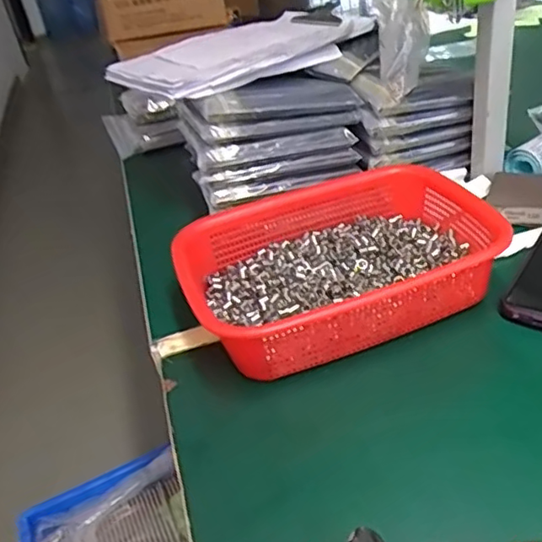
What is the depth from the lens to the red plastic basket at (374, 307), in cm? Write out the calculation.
Opposite edges: (192, 314), (499, 213)
Real size across the view: about 31.0 cm
Size in pixels = sqrt((499 - 192)^2 + (314 - 213)^2) = 323 px
Focal length: about 590 px
Depth = focal length * real size / size in pixels = 590 * 31.0 / 323 = 56.6 cm
